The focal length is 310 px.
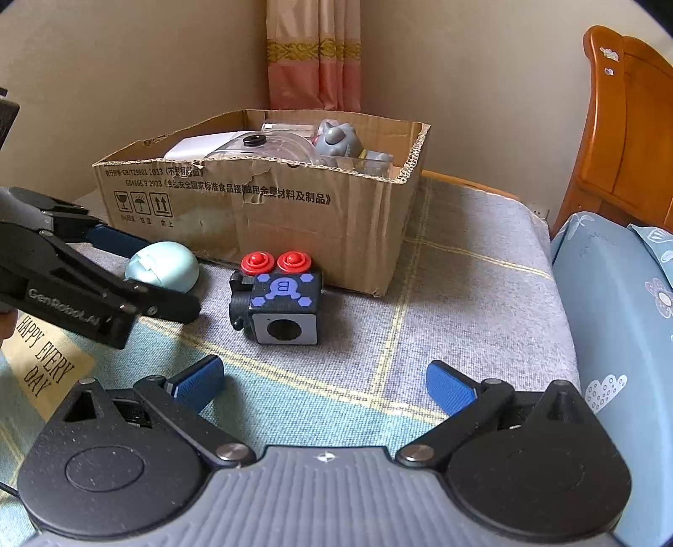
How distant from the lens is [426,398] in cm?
14.0

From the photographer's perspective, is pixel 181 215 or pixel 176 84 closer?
pixel 181 215

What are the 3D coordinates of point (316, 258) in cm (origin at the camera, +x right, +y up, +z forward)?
(-0.7, 1.7, 17.9)

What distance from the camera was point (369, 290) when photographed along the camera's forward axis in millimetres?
182

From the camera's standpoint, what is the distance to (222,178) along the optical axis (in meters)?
0.16

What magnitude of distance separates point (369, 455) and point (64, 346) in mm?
203

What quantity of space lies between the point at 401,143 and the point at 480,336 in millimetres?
264

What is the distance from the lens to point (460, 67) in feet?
2.34

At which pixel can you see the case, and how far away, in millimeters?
[163,271], 175 millimeters

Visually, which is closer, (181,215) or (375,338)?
(375,338)

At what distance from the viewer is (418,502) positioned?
0.04m

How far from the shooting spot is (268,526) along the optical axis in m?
0.04

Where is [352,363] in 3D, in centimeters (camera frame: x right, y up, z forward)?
(1.2, -3.8, 15.6)

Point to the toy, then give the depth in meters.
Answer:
[277, 301], 0.150 meters

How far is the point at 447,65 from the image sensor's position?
72.5 cm

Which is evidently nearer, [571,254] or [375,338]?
[375,338]

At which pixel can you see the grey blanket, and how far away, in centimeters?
(462, 274), 21.6 centimeters

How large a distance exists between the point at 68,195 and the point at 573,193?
1.15 metres

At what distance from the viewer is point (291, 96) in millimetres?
673

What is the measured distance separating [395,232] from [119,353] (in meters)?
0.17
